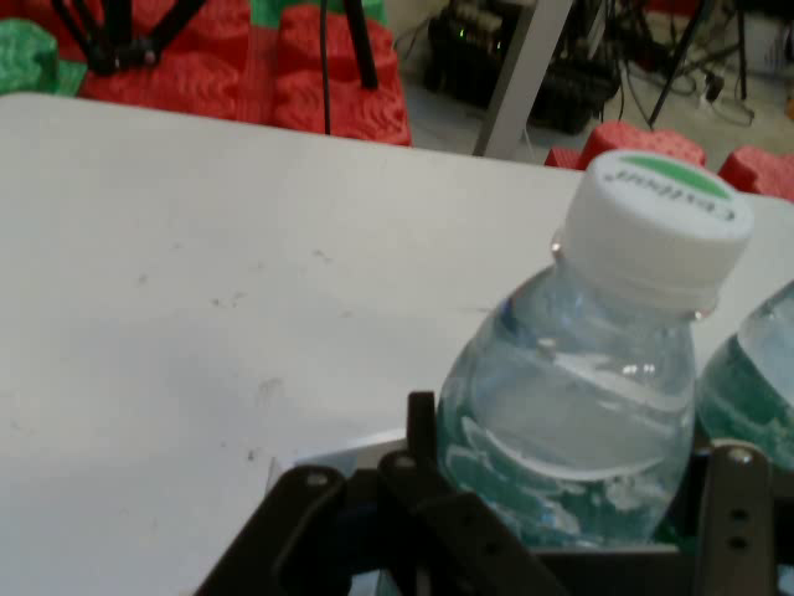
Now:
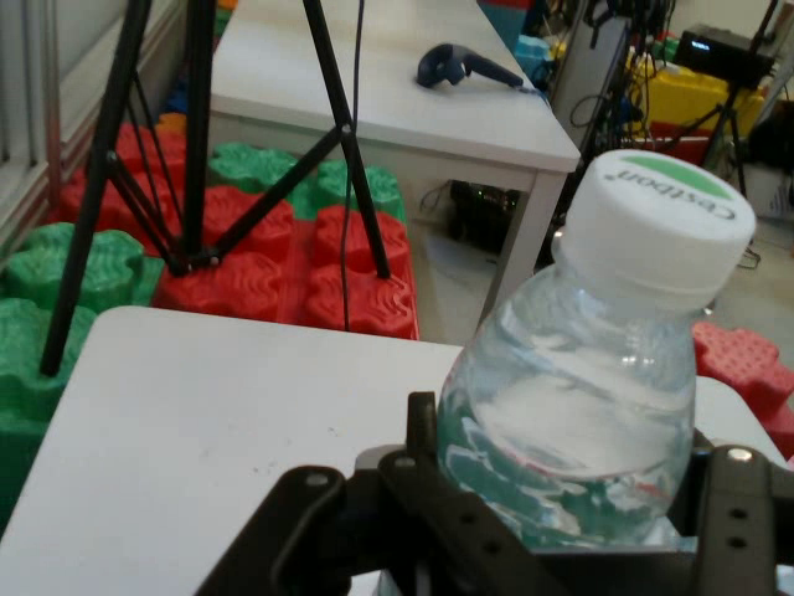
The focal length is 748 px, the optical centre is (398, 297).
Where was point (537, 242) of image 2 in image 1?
[540, 72]
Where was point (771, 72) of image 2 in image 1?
out of view
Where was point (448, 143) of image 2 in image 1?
out of view
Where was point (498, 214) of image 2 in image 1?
[481, 60]
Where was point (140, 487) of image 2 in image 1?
[45, 322]
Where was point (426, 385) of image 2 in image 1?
[439, 201]
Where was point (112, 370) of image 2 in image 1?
[3, 170]
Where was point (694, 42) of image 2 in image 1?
out of view
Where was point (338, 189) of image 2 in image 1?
out of view
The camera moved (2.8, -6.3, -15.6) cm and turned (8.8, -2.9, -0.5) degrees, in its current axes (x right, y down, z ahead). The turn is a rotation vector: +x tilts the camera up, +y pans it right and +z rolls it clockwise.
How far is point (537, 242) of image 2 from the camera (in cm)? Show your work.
In image 1: (540, 72)
Lens distortion: small
Corrected for the turn = (540, 72) rotated by (-8.8, 2.9, 0.5) degrees = (576, 192)
Parallax in y = 192 − 242 = -50 px
Pixels from centre = 192 − 297 = -105 px
Depth = (focal length × move down − pixels from centre × move ahead) / parallax = (748 × (-6.3) − (-105) × (-15.6)) / (-50) = (-4712.4 − 1638) / (-50) = -6350.4 / (-50) = 127.0 cm
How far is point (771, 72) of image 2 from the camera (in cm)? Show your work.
In image 1: out of view, so can't triangulate
Depth by eye ≈ 284.2 cm
